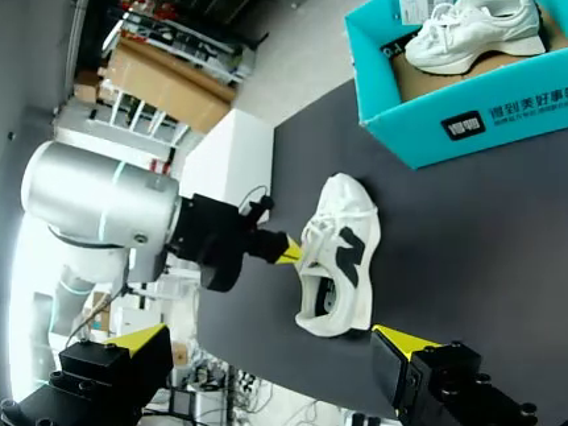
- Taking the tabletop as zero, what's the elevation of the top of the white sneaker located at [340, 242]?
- ~11.7 centimeters
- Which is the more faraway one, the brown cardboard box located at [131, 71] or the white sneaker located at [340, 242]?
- The brown cardboard box
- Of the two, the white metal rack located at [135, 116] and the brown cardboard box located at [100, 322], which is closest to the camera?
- The brown cardboard box
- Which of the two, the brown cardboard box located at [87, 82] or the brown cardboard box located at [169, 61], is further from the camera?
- The brown cardboard box located at [87, 82]
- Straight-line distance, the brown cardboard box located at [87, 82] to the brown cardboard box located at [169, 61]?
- ~201.3 centimeters
